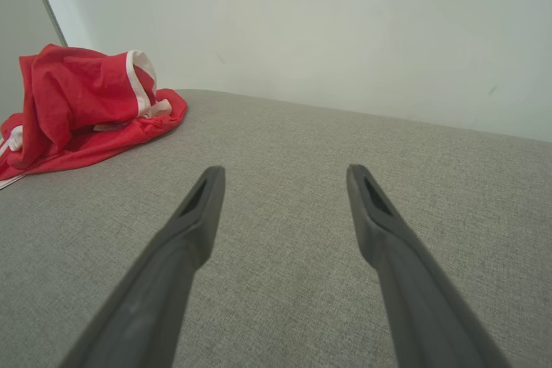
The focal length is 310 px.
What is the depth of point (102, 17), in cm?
85.6
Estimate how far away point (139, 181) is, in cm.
31.4
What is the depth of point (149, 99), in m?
0.400
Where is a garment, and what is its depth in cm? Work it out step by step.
Location: (97, 110)
Edge pixels: (37, 54), (75, 167)
Size in the image = √((75 - 37)² + (167 - 54)²) = 119 px
Actual size ≈ 13.8 cm
Depth = focal length · actual size / size in the image = 310 · 13.8 / 119 = 35.9 cm
